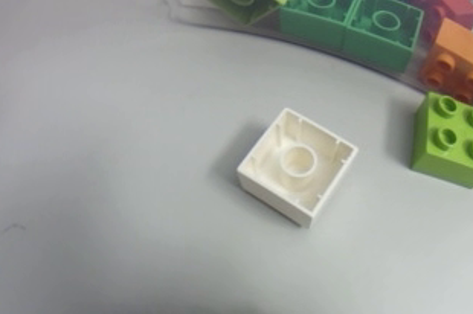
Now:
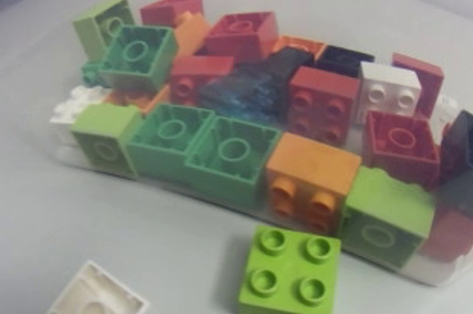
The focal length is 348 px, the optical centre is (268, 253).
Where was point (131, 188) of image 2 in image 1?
[281, 48]
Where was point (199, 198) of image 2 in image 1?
[353, 63]
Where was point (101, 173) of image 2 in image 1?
[236, 31]
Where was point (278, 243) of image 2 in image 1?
[451, 108]
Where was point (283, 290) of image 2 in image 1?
[458, 147]
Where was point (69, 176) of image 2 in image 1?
[201, 36]
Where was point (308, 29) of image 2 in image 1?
out of view
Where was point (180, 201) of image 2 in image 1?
[336, 64]
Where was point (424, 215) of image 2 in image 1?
out of view
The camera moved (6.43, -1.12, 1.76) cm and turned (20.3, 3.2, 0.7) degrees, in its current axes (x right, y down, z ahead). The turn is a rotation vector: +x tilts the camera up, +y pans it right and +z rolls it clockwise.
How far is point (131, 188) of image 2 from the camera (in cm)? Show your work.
Match in image 1: (281, 48)
Lens distortion: too large to triangulate
Estimated depth: about 16.1 cm
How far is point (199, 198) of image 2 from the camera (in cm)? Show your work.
Match in image 1: (353, 63)
Lens distortion: too large to triangulate
Estimated depth: about 15.7 cm
